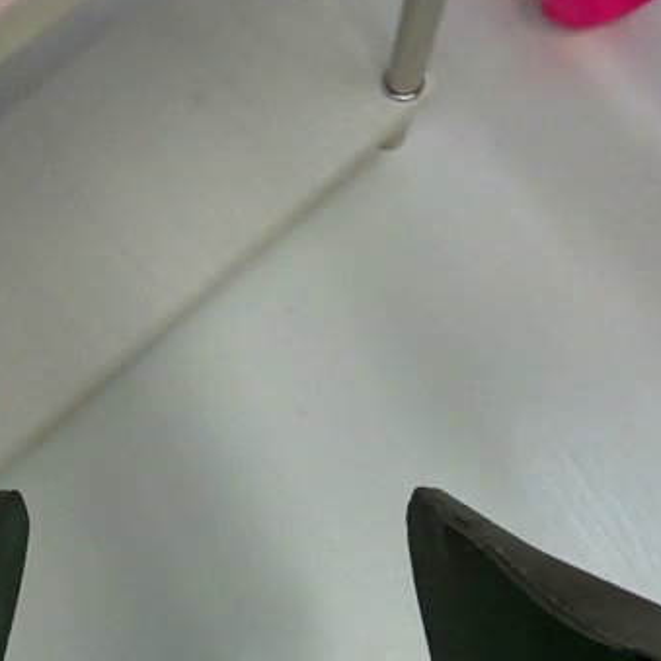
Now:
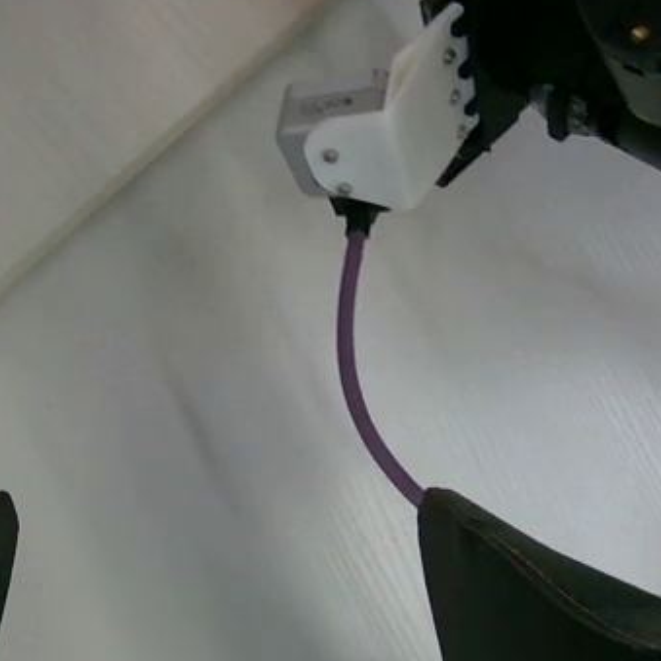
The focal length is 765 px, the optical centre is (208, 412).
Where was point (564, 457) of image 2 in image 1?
hidden
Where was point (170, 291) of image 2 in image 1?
[143, 467]
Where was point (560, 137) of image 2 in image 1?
moved
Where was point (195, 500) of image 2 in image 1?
[165, 650]
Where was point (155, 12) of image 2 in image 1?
[130, 251]
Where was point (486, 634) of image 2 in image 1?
on the gripper
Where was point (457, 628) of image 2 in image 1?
on the gripper
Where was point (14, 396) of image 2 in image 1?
hidden
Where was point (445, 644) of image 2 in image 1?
on the gripper
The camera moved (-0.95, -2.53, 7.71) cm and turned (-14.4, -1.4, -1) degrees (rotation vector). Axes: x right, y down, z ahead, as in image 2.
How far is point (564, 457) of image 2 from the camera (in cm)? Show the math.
Same point in image 1: hidden, so can't triangulate
Depth by eye ≈ 43.2 cm
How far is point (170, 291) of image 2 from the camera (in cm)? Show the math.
Same point in image 1: (143, 467)
Lens distortion: small
With the camera's turn undone = (143, 467) rotated by (14.4, 1.4, 1) degrees = (162, 272)
Disparity in y = 272 - 291 = -19 px
Pixels from centre = 272 - 412 = -140 px
Depth = (focal length × move down - pixels from centre × move ahead) / disparity = (765 × (-2.53) - (-140) × 7.71) / (-19) = (-1935.45 - (-1079.4)) / (-19) = -856.05 / (-19) = 45.1 cm
